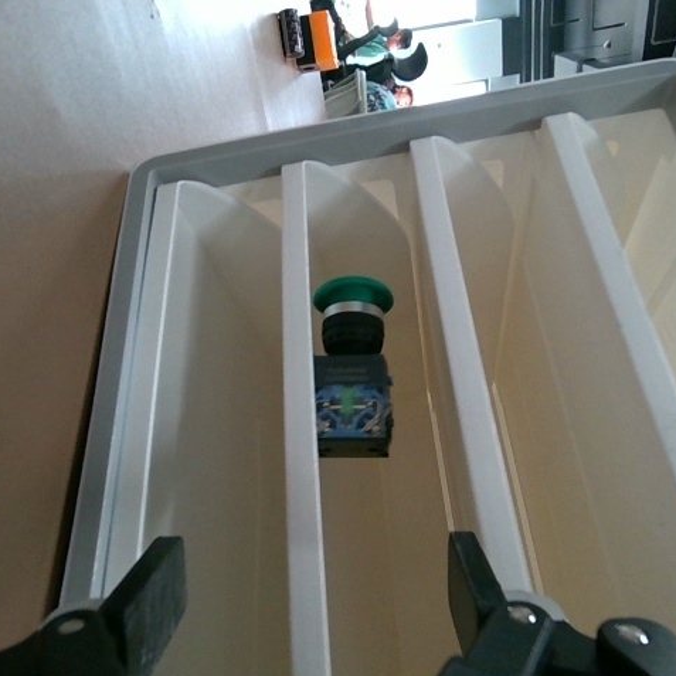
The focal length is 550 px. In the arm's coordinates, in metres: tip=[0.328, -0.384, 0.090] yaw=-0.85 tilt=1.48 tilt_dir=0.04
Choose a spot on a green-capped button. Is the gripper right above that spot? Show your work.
Green-capped button: pixel (352, 362)
Where the gripper would land: (16, 579)
Error right in the image ≈ 0.013 m
Error up in the image ≈ 0.092 m
Image right, in the arm's axes = (cos(yaw), sin(yaw)) = (cos(-0.85), sin(-0.85)) = (0.660, -0.751)
Image up, in the arm's axes = (-sin(yaw), cos(yaw)) = (0.751, 0.660)
Move = error right × image right + error up × image up = 0.013 × (0.660, -0.751) + 0.092 × (0.751, 0.660) = (0.078, 0.051) m
Target = tip + move = (0.328, -0.384) + (0.078, 0.051) = (0.406, -0.333) m
Length of the move = √(0.078² + 0.051²) = 0.093 m
Lined up (within 0.02 m)? 0.093 ≥ 0.02, so no
